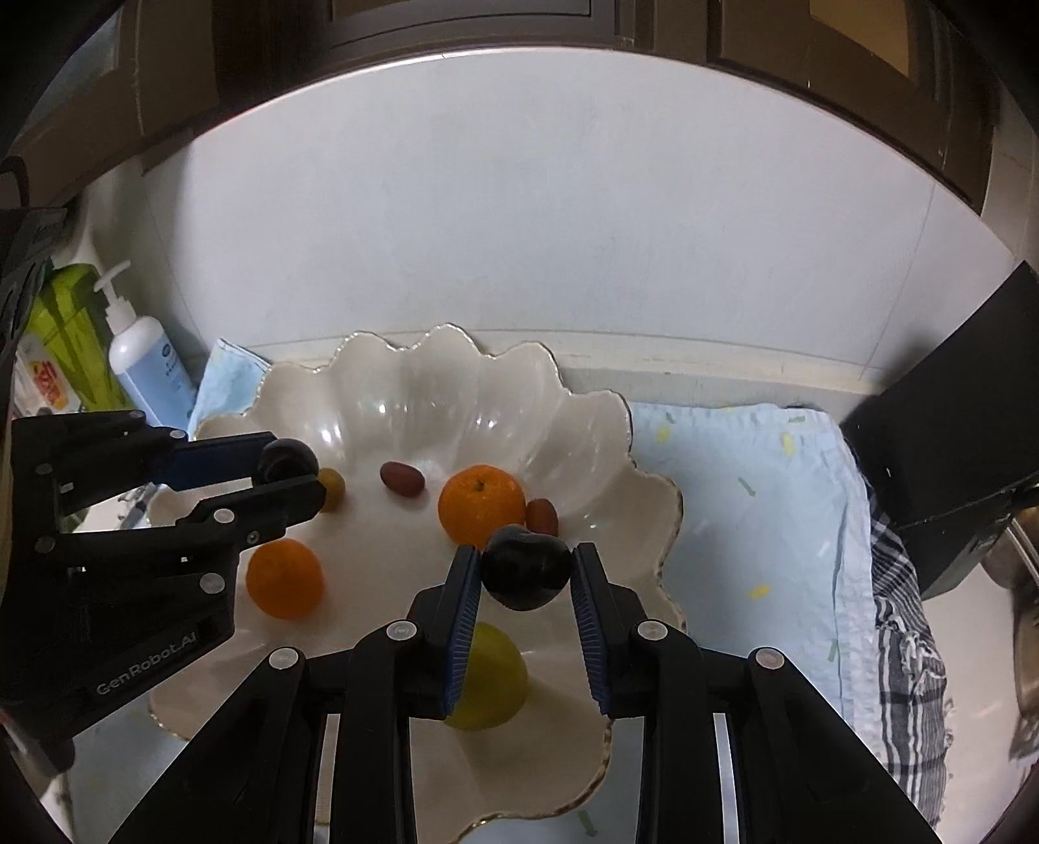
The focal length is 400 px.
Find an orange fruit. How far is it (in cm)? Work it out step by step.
Position in the image: (481, 499)
Endpoints: (443, 526), (517, 482)
Size in pixels = sqrt((517 - 443)**2 + (526 - 482)**2) = 86 px
True size ~ 4.6 cm
Depth = focal length * true size / size in pixels = 400 * 4.6 / 86 = 21.4 cm
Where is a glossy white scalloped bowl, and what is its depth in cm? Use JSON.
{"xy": [438, 406], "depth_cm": 25.5}
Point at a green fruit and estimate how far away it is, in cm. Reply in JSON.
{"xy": [495, 672], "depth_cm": 13.3}
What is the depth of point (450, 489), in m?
0.206
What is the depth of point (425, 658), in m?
0.070
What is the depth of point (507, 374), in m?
0.240
